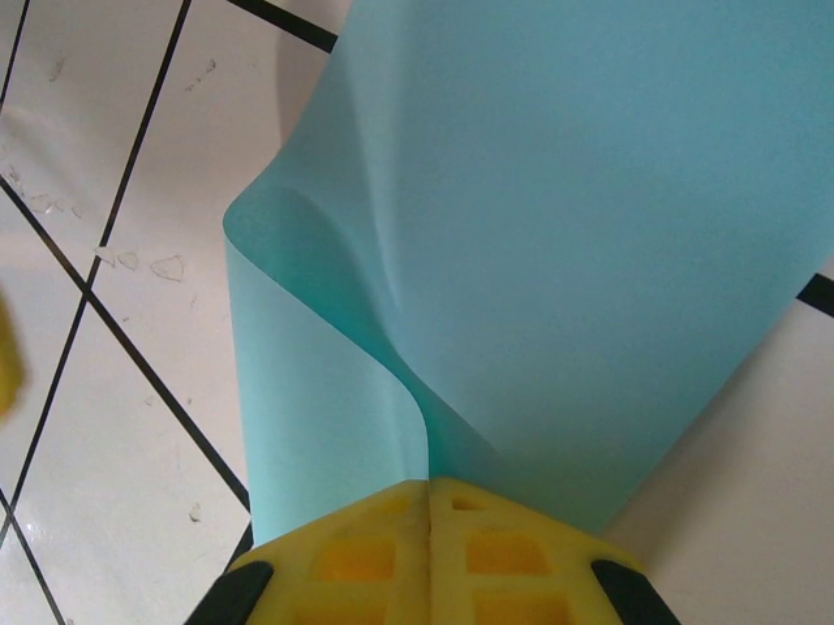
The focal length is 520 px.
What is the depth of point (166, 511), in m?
0.141
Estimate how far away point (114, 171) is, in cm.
15.7
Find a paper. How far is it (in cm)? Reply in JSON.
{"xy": [531, 222], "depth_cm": 8.6}
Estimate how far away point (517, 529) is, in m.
0.071
